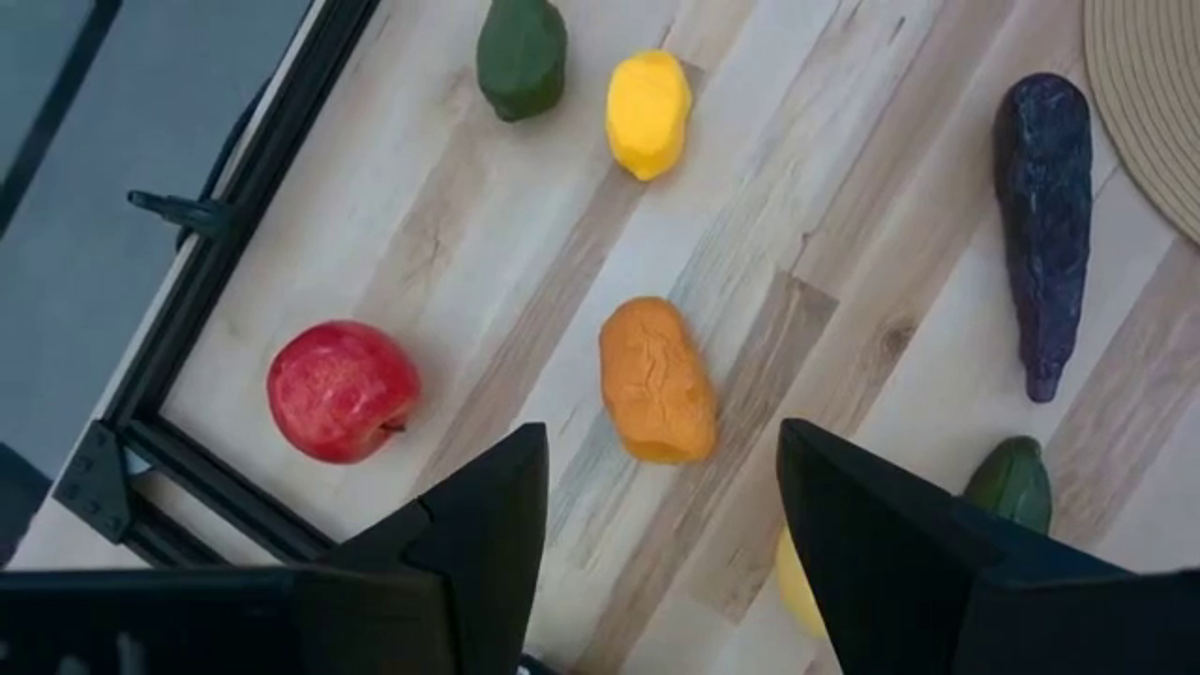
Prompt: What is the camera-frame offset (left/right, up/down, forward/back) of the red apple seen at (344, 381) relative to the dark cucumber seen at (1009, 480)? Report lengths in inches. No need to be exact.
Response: 14 to the left / 2 up / 1 forward

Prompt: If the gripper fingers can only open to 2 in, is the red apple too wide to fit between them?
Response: yes

